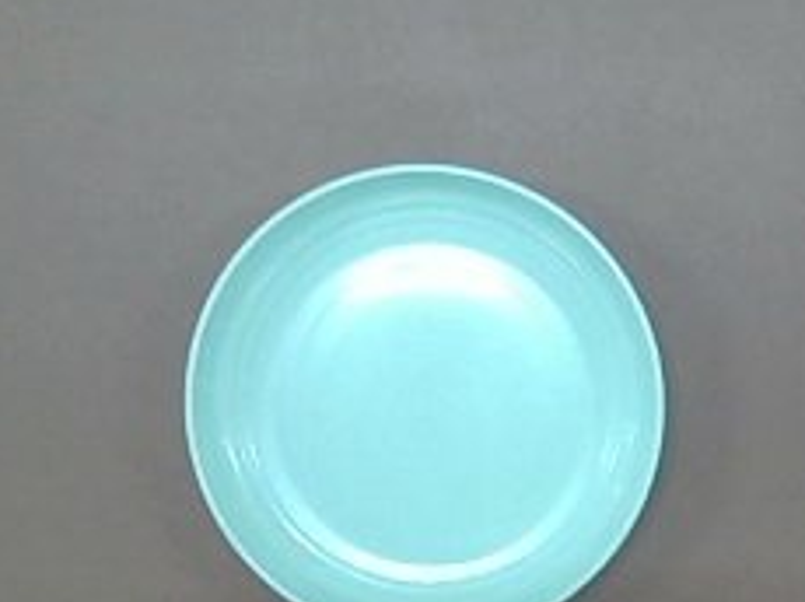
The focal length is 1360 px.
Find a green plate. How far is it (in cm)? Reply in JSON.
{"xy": [425, 404], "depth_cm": 58.1}
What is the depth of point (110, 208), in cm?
57.5
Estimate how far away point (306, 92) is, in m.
0.57
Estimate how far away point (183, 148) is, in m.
0.57
